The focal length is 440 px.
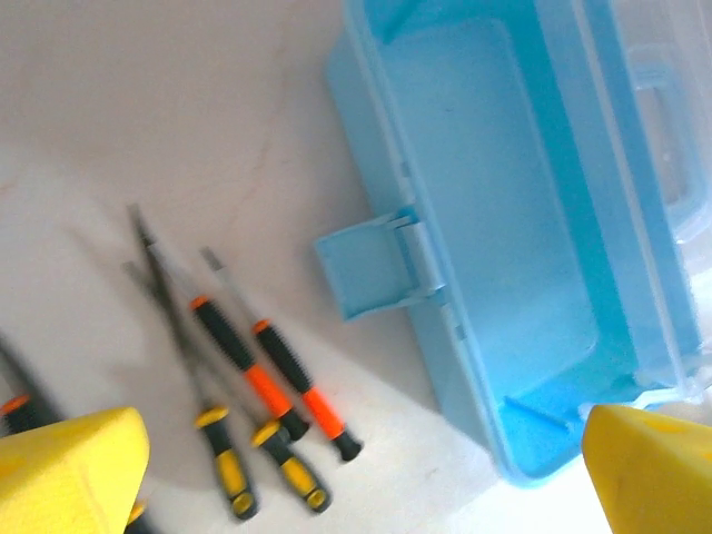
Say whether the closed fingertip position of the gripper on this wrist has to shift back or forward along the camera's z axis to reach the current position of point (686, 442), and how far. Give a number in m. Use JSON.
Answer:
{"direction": "back", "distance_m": 0.022}

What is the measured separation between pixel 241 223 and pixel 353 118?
0.085 m

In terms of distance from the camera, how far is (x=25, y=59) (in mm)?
209

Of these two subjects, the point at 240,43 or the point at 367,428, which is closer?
the point at 240,43

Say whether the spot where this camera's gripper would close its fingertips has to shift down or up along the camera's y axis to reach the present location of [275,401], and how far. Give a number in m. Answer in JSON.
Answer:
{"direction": "down", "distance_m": 0.038}

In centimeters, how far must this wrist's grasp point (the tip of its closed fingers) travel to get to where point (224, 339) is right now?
15.3

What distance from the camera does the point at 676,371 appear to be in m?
0.232

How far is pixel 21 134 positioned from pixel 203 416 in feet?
0.540

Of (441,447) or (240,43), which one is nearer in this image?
(240,43)

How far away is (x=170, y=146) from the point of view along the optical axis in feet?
0.756

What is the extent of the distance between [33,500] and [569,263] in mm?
323

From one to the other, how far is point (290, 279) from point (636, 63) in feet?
1.046

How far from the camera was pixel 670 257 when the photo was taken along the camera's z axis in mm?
246

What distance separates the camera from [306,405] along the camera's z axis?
24.6 centimetres

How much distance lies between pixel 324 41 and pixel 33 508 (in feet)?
0.849

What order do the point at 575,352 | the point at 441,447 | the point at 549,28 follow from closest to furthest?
the point at 549,28 → the point at 441,447 → the point at 575,352

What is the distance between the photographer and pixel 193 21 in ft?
0.769

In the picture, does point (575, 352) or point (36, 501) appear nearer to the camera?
point (36, 501)

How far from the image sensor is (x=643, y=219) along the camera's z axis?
9.68 inches

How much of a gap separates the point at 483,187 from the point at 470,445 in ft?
0.563

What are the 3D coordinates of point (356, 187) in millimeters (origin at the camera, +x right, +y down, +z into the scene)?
(0, -48, 264)

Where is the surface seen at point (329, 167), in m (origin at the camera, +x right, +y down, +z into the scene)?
(-0.016, -0.059, 0.259)

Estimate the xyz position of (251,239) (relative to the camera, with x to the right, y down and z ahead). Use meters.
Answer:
(-0.058, -0.015, 0.244)

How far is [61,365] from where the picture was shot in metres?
0.213

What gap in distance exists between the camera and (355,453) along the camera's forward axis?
0.250m

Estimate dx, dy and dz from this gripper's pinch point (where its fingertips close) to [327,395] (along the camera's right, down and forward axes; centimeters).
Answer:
(-1.9, 4.1, 16.4)

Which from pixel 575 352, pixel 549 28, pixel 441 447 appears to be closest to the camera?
pixel 549 28
